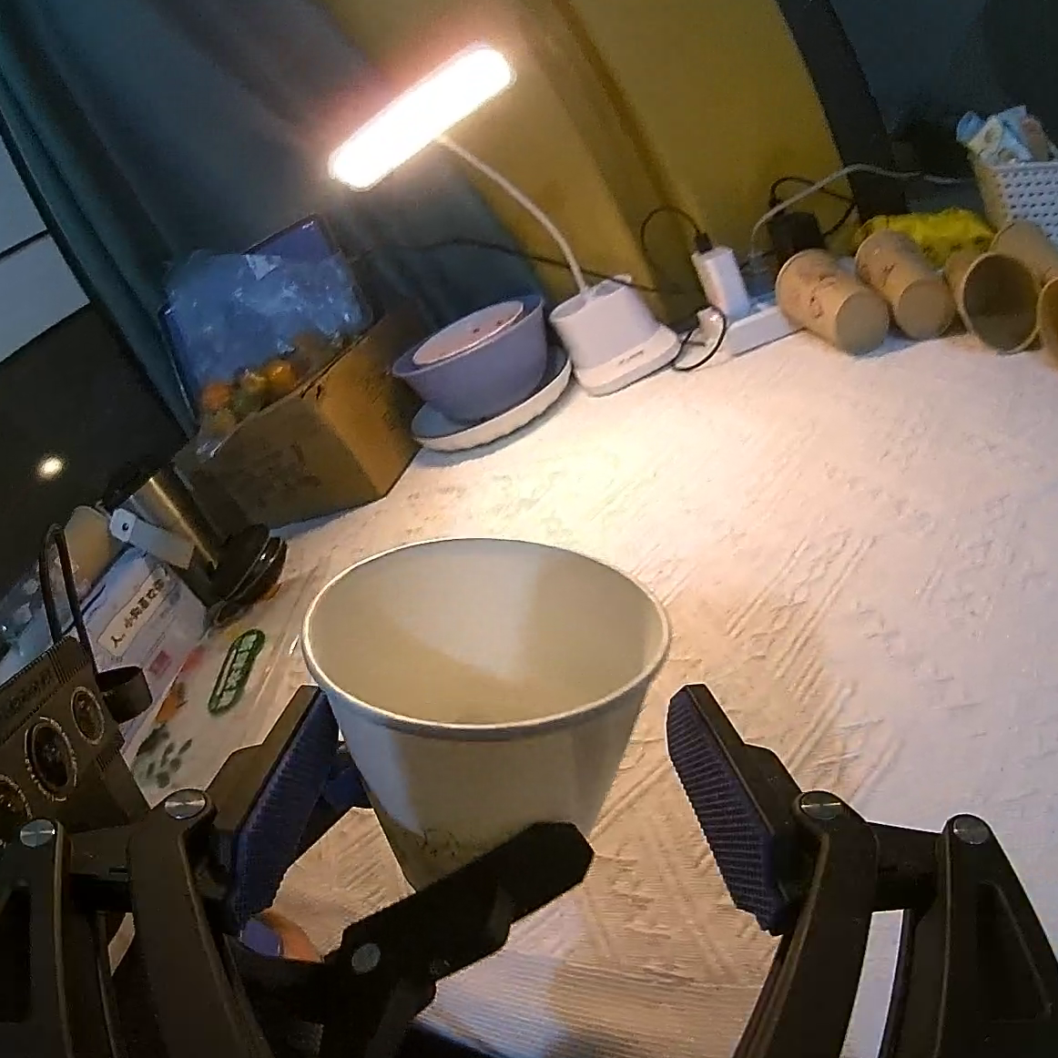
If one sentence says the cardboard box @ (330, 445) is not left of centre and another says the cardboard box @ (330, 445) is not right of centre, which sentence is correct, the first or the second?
the second

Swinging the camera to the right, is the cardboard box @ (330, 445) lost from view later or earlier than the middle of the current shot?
earlier

